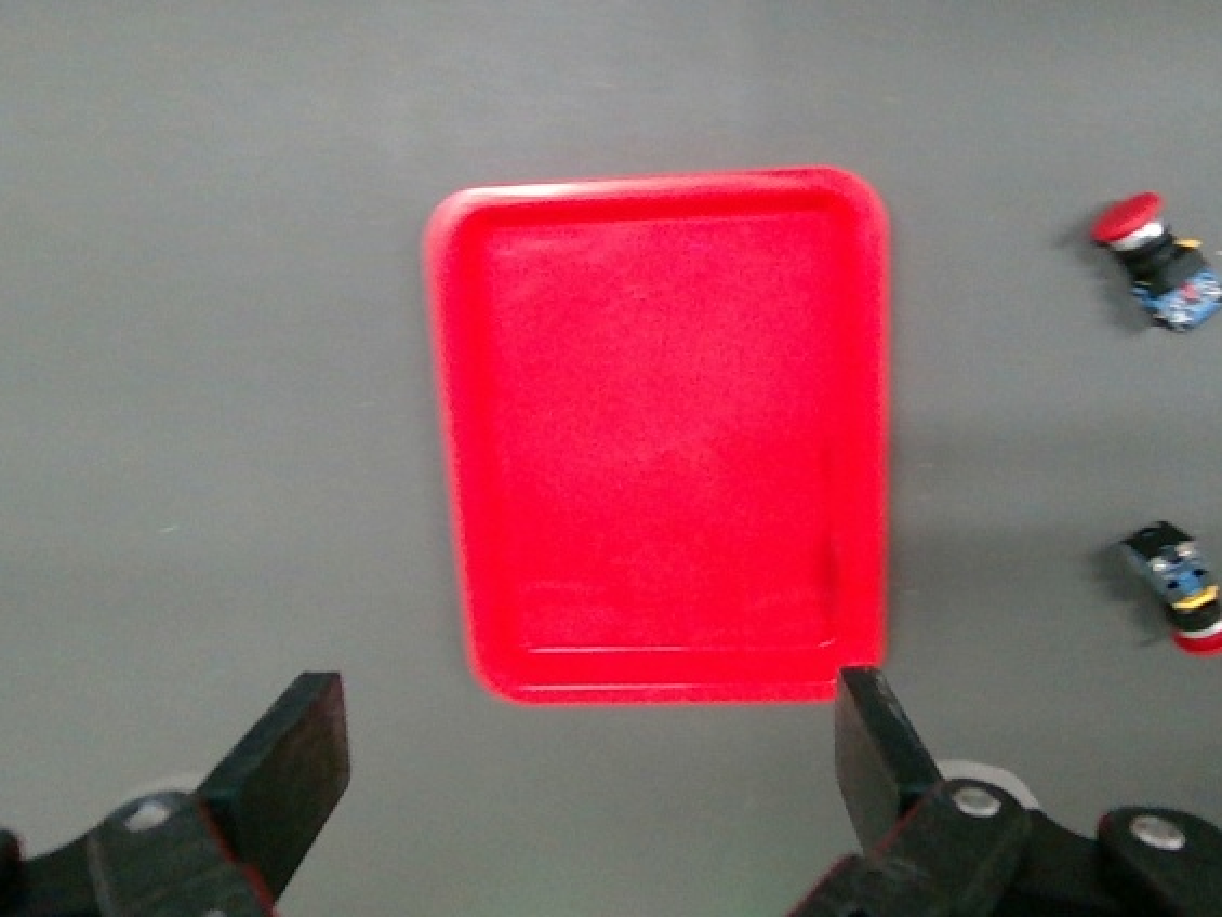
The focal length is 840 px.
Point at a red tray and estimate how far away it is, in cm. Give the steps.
Position in the image: (662, 344)
Edges: (654, 179), (672, 700)
Apparent size = √((672 - 654)² + (700 - 179)²) = 521 px
Actual size ≈ 33.6 cm
Depth = focal length · actual size / apparent size = 840 · 33.6 / 521 = 54.2 cm
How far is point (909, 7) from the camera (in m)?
0.48
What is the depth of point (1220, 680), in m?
0.55
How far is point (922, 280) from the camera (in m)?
0.51
